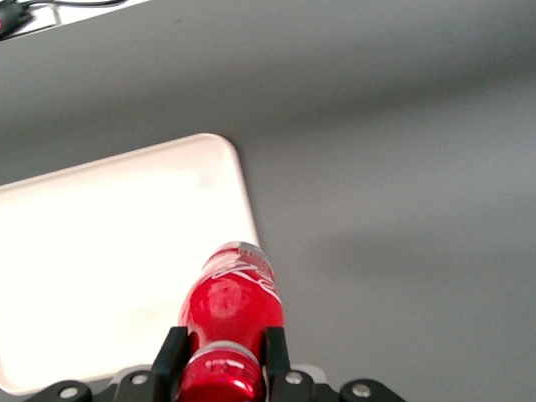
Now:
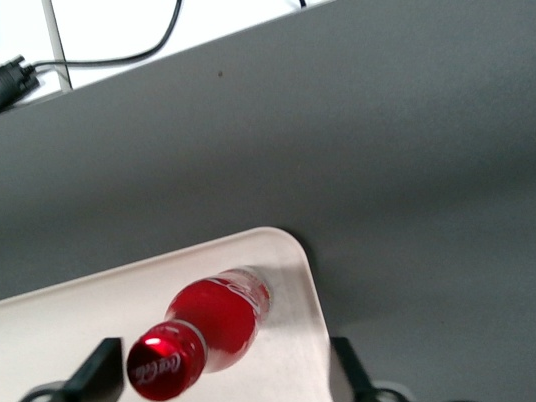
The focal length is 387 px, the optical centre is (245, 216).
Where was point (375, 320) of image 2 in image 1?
[278, 199]
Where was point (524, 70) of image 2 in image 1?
[388, 31]
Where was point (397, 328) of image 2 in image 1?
[292, 204]
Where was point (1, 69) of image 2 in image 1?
[3, 3]
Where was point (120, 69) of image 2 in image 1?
[101, 11]
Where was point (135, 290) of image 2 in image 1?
[114, 177]
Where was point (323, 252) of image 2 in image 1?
[246, 152]
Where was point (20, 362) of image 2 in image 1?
[30, 228]
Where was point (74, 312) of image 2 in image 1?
[69, 192]
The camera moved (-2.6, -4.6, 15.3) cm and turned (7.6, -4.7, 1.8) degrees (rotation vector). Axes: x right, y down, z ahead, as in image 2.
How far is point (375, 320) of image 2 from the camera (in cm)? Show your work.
In image 1: (278, 199)
Lens distortion: small
Corrected for the turn = (278, 199) rotated by (-7.6, 4.7, -1.8) degrees = (311, 249)
Disparity in y = 249 - 320 = -71 px
Pixels from centre = 249 - 216 = 33 px
Depth = (focal length * move down - pixels from centre * move ahead) / disparity = (387 * (-4.6) - 33 * 15.3) / (-71) = (-1780.2 - 504.9) / (-71) = -2285.1 / (-71) = 32.2 cm
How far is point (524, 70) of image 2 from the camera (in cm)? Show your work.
In image 1: (388, 31)
Lens distortion: small
Corrected for the turn = (388, 31) rotated by (-7.6, 4.7, -1.8) degrees = (411, 81)
Disparity in x = 411 - 524 = -113 px
Pixels from centre = 411 - 245 = 166 px
Depth = (focal length * move right - pixels from centre * move ahead) / disparity = (387 * (-2.6) - 166 * 15.3) / (-113) = (-1006.2 - 2539.8) / (-113) = -3546 / (-113) = 31.4 cm
